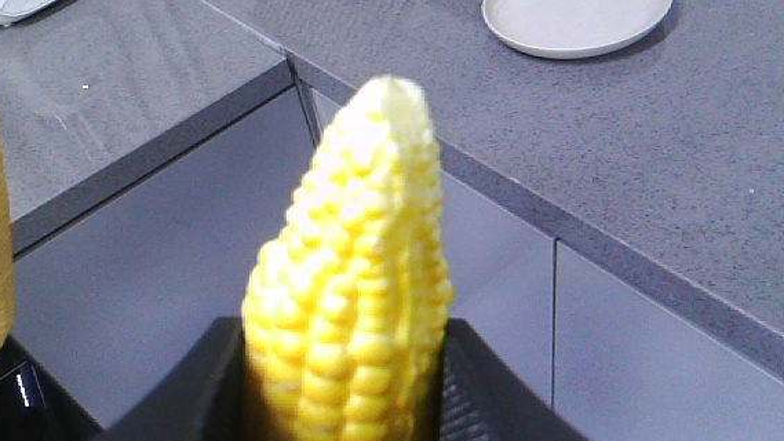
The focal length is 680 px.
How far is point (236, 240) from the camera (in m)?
0.993
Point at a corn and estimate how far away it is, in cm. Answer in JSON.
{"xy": [358, 302], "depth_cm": 9.9}
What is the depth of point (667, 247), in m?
0.546
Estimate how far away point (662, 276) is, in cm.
54.0
